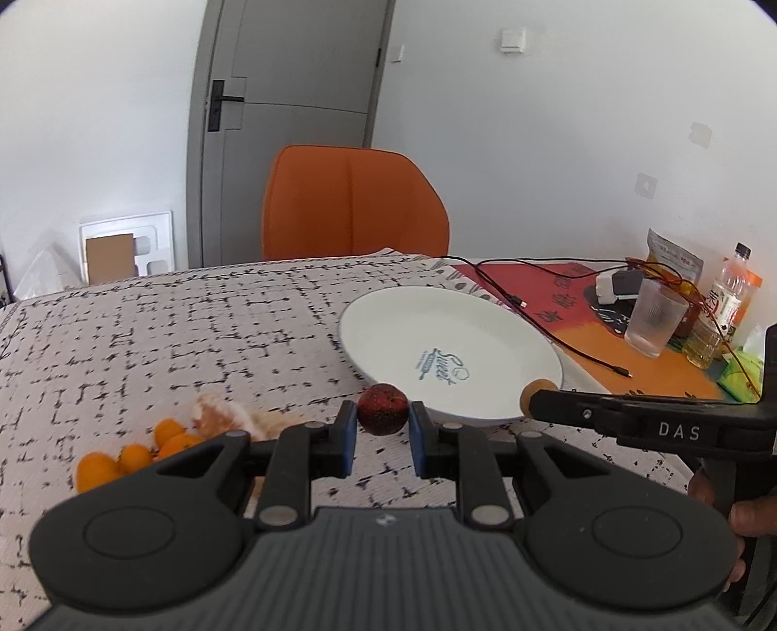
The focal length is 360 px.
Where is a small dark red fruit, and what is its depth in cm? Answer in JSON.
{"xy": [382, 409], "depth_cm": 14.3}
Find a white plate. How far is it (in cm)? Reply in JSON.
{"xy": [466, 335], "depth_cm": 38.1}
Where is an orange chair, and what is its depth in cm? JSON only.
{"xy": [352, 204], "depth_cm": 82.0}
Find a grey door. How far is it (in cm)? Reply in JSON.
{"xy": [287, 126], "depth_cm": 143.0}
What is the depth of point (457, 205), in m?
1.24
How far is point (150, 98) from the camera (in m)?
1.05
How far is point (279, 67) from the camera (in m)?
1.26
